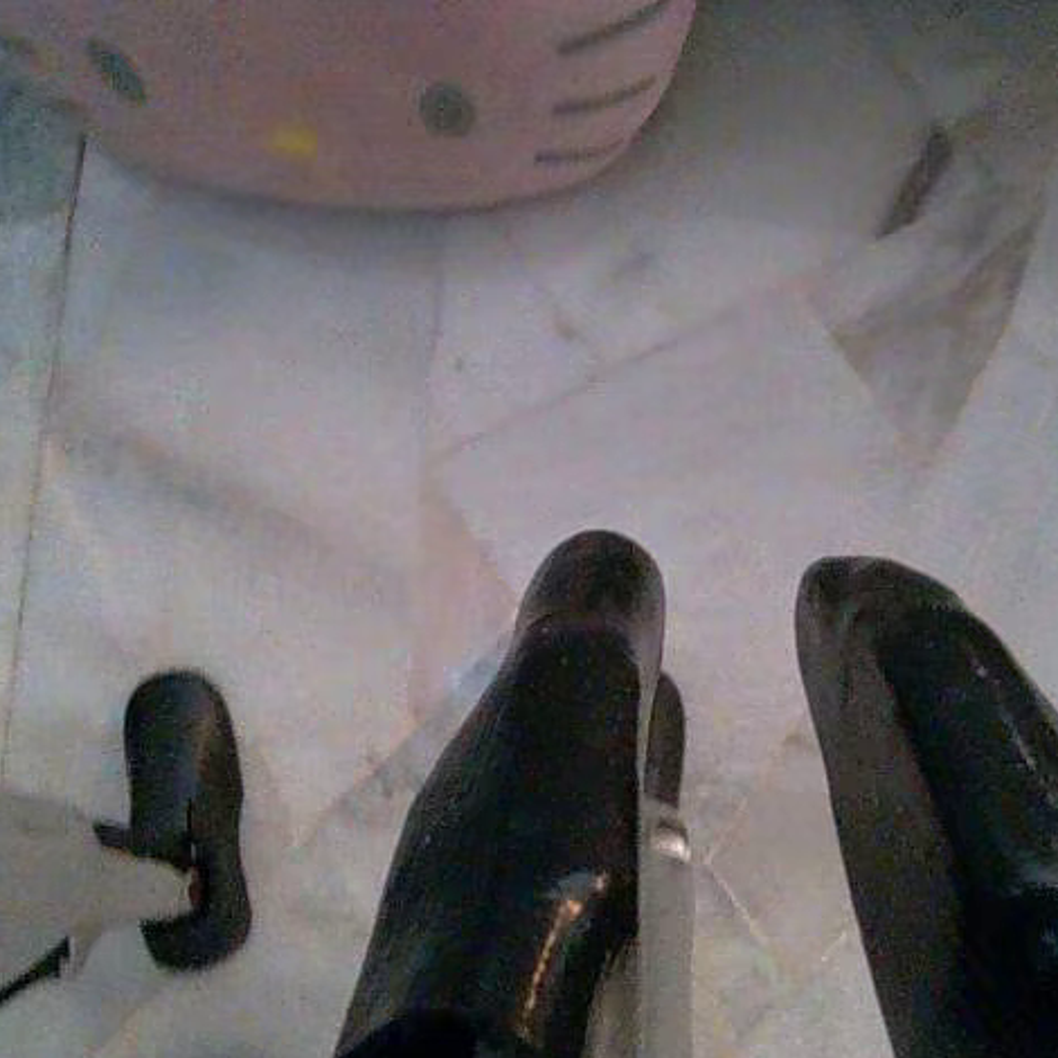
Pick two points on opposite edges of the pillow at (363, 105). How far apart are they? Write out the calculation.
True size ≈ 36.9 cm
Edge pixels: (70, 105), (656, 105)
Size in the image = 656 - 70 = 586 px
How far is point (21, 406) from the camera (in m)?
0.640
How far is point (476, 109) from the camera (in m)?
0.511
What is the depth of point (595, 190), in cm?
66.0
